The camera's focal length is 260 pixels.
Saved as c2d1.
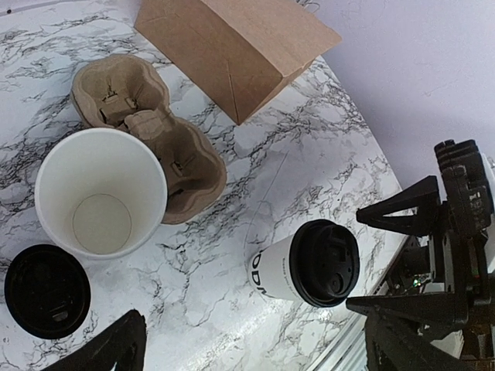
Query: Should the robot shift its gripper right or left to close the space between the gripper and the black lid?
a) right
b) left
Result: b) left
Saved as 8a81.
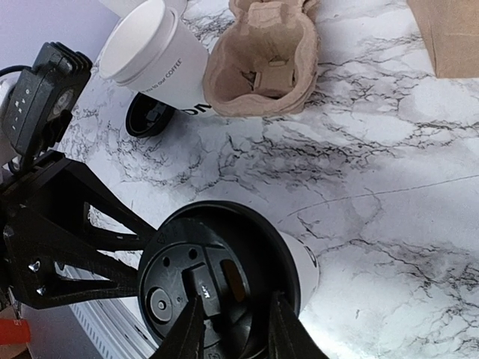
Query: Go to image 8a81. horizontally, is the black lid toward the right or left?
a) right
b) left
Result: b) left
